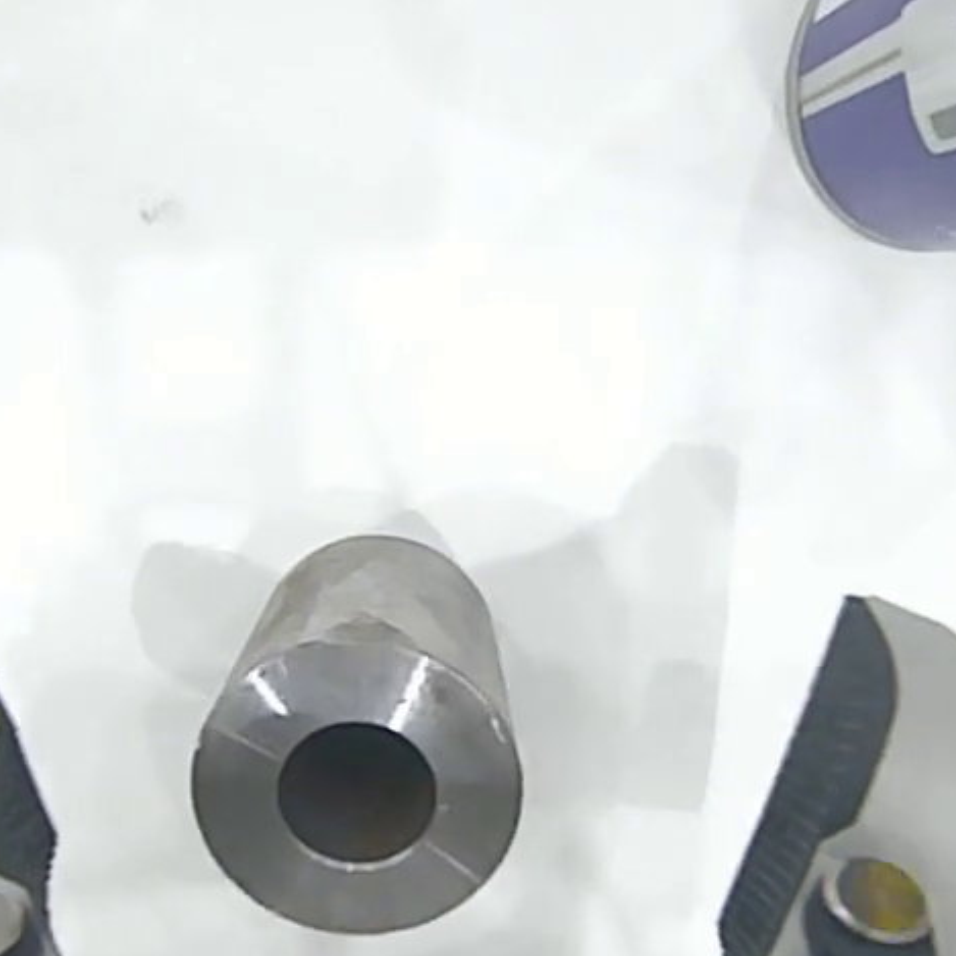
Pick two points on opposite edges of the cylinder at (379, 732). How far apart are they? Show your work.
True size ≈ 3.7 cm
Endpoints: (192, 768), (506, 708)
Apparent size = √((506 − 192)² + (768 − 708)²) = 320 px
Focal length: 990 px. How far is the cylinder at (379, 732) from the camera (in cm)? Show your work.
Depth = focal length × true size / apparent size = 990 × 3.7 / 320 = 11.4 cm
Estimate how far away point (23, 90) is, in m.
0.134
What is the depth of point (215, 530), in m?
0.156
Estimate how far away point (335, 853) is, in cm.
11.9
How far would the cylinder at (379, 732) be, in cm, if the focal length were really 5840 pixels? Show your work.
Depth = focal length × true size / apparent size = 5840 × 3.7 / 320 = 67.5 cm
